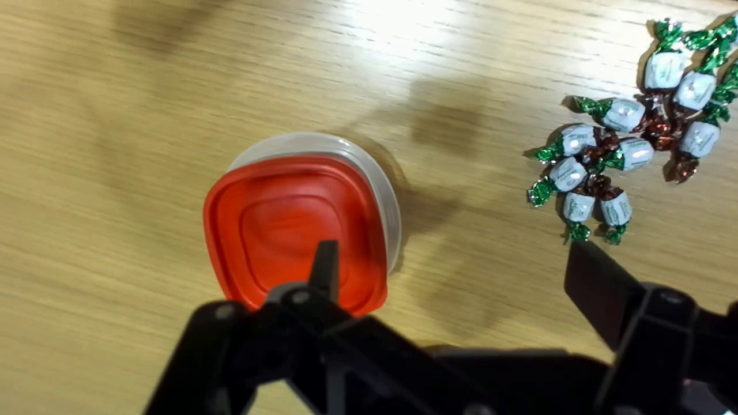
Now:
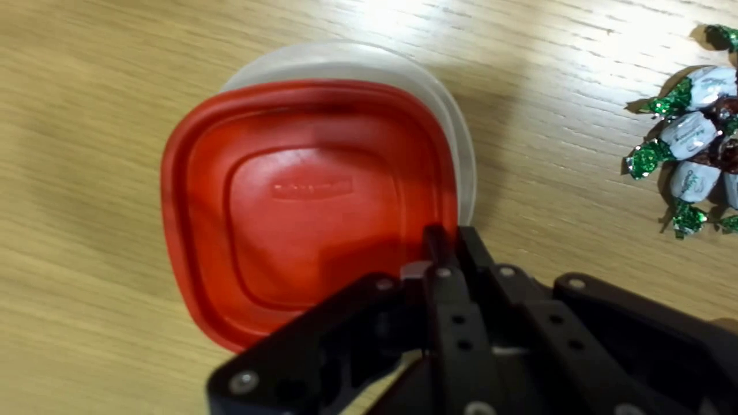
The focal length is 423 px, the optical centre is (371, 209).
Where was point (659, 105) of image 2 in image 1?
[545, 153]
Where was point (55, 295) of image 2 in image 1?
[119, 304]
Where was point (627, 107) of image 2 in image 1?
[524, 154]
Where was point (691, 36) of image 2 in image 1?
[562, 104]
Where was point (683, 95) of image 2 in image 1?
[559, 146]
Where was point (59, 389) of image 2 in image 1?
[121, 378]
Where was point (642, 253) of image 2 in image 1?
[552, 260]
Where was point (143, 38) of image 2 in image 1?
[182, 120]
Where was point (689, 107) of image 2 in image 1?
[565, 154]
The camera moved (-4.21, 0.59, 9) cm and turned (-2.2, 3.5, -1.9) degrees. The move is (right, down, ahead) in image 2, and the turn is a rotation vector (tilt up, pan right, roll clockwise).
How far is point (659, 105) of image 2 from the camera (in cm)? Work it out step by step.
Match in image 1: (545, 153)
Lens distortion: small
Without the rotation = (545, 153) rotated by (2.2, -3.5, 1.9) degrees = (518, 143)
Shift in x = 518 - 659 = -141 px
Pixels from centre = 518 - 371 = 147 px
Depth = (focal length * move right - pixels from centre * move ahead) / shift = (423 * (-4.21) - 147 * 9) / (-141) = (-1780.83 - 1323) / (-141) = -3103.83 / (-141) = 22.0 cm
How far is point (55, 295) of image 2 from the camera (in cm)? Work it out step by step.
Match in image 1: (119, 304)
Lens distortion: small
Without the rotation = (119, 304) rotated by (2.2, -3.5, 1.9) degrees = (82, 281)
Shift in x = 82 - 55 = 27 px
Pixels from centre = 82 - 371 = -289 px
Depth = (focal length * move right - pixels from centre * move ahead) / shift = (423 * (-4.21) - (-289) * 9) / 27 = (-1780.83 - (-2601)) / 27 = 820.17 / 27 = 30.4 cm
